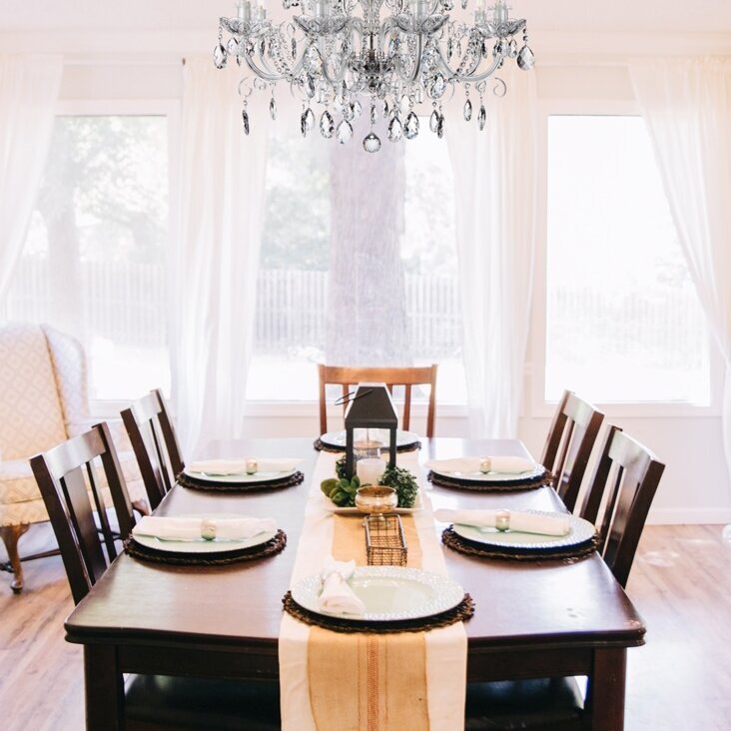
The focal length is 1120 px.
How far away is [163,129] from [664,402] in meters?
2.88

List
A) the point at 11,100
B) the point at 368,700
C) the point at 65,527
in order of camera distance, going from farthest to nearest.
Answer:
the point at 11,100 > the point at 65,527 > the point at 368,700

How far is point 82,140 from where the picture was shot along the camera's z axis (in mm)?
5657

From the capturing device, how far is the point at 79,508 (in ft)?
8.43

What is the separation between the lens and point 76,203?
5.67 meters

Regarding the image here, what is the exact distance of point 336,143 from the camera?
221 inches

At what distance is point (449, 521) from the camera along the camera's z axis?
8.86 ft

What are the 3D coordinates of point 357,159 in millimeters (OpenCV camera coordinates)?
(-42, -1019, 5618)

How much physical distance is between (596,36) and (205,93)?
189 cm

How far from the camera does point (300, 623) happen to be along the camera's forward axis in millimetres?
2022

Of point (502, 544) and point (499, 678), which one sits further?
point (502, 544)

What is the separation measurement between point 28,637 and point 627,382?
3259mm

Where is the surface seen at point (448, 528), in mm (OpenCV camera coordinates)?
(199, 390, 2659)

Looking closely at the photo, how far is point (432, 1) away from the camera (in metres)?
2.93

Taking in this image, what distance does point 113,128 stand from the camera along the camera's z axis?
18.5 ft

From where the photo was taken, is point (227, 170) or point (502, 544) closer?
point (502, 544)

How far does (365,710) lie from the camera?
6.50ft

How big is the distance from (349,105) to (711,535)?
3368mm

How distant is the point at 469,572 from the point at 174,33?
386 cm

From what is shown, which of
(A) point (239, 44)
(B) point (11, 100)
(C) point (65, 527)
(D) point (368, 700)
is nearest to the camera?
(D) point (368, 700)

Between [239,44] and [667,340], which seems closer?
[239,44]

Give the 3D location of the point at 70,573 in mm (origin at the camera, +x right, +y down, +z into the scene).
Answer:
(-646, 456, 2433)

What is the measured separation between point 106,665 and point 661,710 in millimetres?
1989
